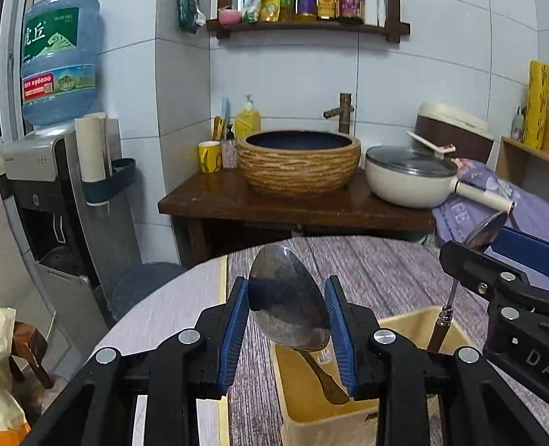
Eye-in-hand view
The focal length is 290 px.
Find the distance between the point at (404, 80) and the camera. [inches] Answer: 36.2
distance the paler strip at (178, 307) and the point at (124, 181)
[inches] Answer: 19.1
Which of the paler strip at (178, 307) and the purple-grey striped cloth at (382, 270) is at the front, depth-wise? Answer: paler strip
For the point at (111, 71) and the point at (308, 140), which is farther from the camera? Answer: point at (308, 140)
